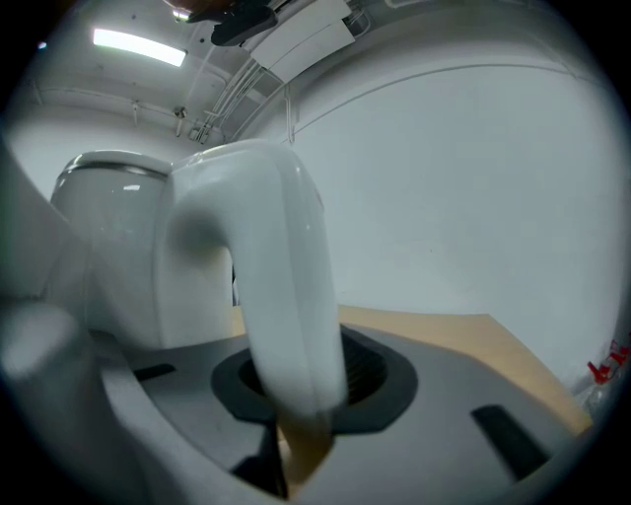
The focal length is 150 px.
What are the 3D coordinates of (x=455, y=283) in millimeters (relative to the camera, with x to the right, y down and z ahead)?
(502, 118, 424)

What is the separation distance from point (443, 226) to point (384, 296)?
36.6cm

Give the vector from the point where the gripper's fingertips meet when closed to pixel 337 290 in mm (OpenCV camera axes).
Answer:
(108, 142, 618)

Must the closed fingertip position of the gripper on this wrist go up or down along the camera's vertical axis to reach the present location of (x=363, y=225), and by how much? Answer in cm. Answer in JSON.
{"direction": "up", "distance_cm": 17.3}

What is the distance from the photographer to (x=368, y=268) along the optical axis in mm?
639

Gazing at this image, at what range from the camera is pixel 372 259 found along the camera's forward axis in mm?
631

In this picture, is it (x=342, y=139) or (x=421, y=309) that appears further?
(x=342, y=139)

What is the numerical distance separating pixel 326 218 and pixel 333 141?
50.7 cm

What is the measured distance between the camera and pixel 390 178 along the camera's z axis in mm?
594

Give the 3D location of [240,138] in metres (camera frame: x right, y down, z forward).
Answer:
(-1.176, -1.717, 1.801)

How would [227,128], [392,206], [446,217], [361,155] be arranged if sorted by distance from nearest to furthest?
[446,217] → [392,206] → [361,155] → [227,128]

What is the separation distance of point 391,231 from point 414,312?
0.341 m

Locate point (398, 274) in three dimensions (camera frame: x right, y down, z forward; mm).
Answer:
(330, 95, 558)

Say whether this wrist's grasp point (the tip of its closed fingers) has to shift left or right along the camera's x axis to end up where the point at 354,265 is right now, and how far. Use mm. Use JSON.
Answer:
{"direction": "right", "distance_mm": 179}

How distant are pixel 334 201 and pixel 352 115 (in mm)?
592

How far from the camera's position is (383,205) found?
0.615 m

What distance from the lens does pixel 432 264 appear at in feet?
1.580

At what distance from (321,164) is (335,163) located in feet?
0.343

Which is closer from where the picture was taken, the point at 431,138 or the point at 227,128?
the point at 431,138

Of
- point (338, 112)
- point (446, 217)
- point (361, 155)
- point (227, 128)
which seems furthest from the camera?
point (227, 128)

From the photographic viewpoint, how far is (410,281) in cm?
52.6

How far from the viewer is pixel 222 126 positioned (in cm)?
156.2

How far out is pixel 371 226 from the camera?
2.109 feet

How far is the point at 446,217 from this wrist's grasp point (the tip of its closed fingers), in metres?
0.632

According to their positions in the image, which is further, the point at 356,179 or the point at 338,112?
the point at 338,112

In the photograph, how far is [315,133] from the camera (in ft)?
2.974

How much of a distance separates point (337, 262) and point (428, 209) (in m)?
0.467
